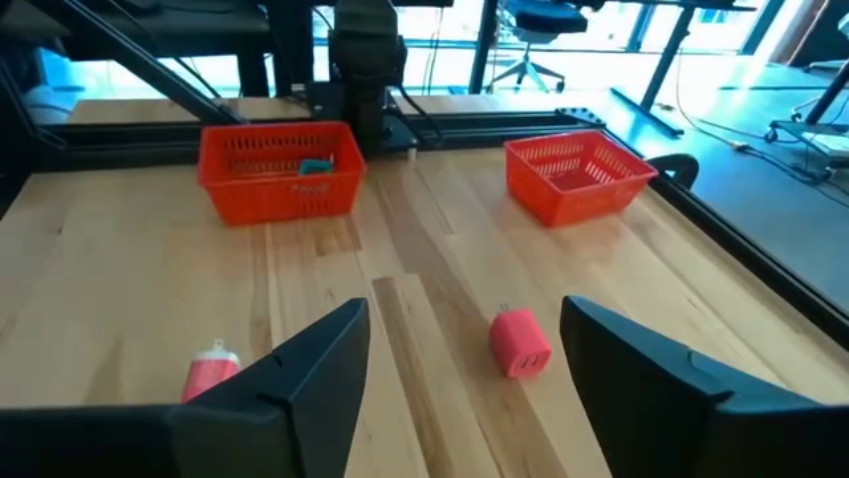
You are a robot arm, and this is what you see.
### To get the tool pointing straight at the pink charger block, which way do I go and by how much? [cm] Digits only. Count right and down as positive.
[+5.3, +13.0]

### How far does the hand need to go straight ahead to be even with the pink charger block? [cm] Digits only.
17.3

